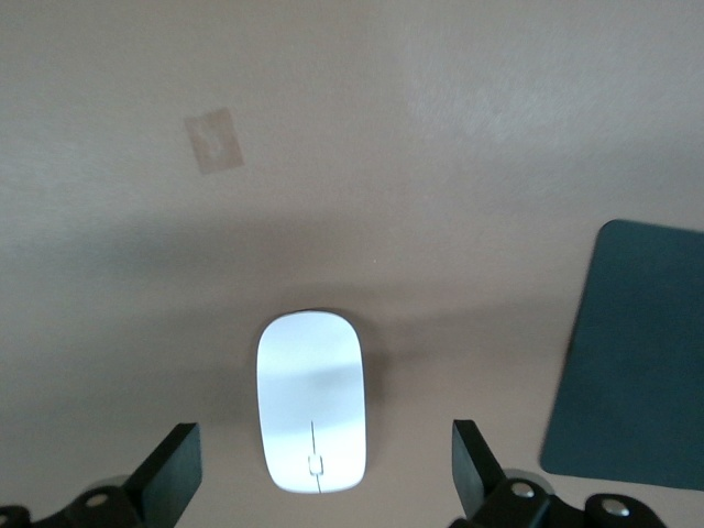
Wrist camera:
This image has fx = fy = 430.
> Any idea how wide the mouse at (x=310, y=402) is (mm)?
58 mm
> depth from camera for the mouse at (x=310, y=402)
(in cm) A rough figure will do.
23 cm
